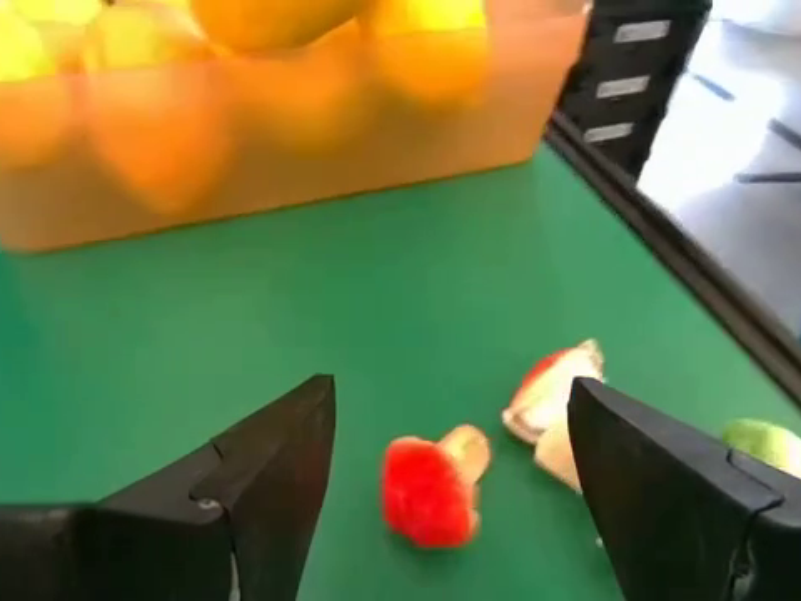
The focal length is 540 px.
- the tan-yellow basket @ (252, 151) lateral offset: left 2.7 in
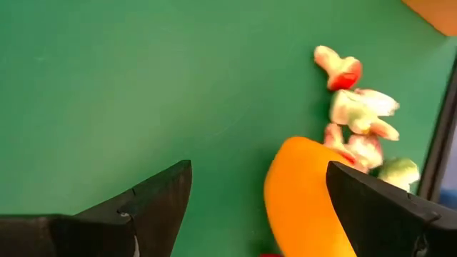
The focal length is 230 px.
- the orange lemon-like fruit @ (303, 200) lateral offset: right 1.0 in
